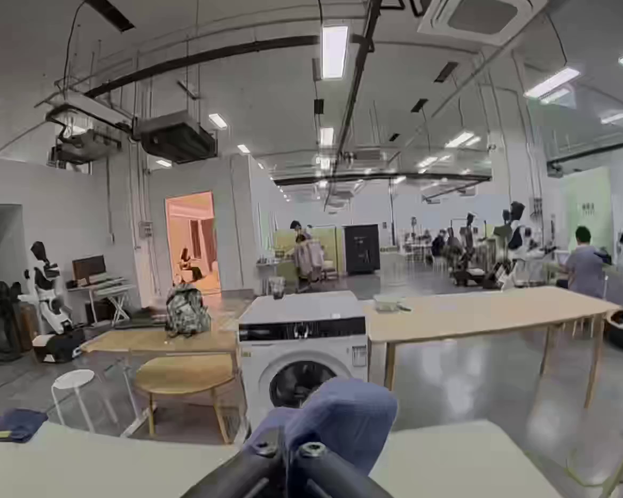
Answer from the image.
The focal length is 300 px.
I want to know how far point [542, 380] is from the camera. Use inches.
76.4 inches
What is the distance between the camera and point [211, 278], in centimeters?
667.7 centimeters
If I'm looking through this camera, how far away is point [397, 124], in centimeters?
846.7 centimeters
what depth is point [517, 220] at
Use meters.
3.544 meters
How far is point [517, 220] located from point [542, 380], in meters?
2.320 meters
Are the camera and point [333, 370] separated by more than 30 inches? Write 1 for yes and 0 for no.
1
